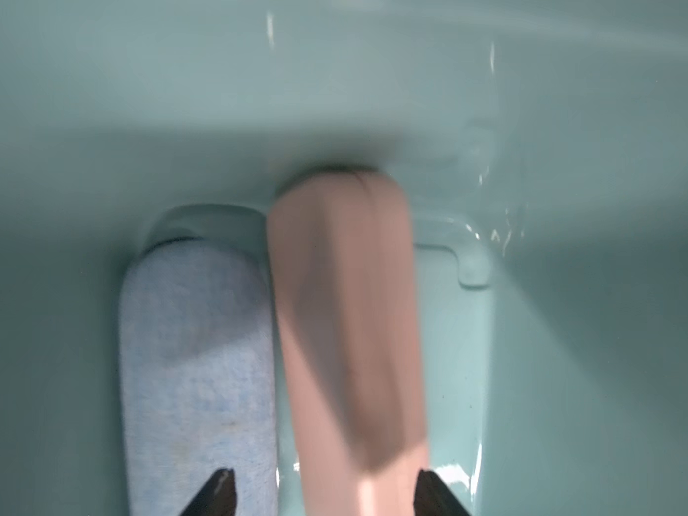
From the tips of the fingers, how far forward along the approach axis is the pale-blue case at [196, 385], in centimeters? 3.7 centimeters
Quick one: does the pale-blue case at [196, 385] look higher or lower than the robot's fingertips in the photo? higher
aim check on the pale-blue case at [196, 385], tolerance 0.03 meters no
